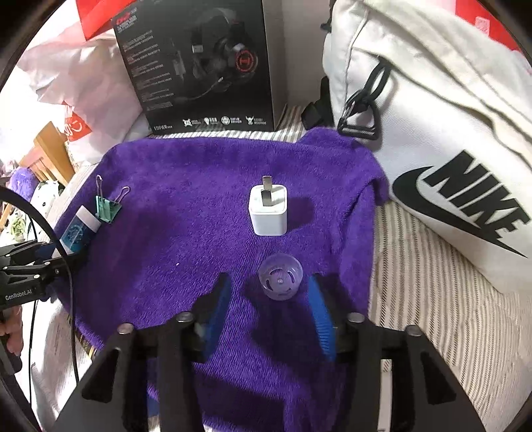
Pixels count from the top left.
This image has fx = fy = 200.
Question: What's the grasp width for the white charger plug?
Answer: 2.6 centimeters

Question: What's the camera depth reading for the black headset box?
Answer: 17.2 centimeters

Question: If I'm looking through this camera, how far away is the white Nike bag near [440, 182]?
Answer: 10.5 centimeters

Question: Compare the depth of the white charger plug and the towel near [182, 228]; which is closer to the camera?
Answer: The white charger plug

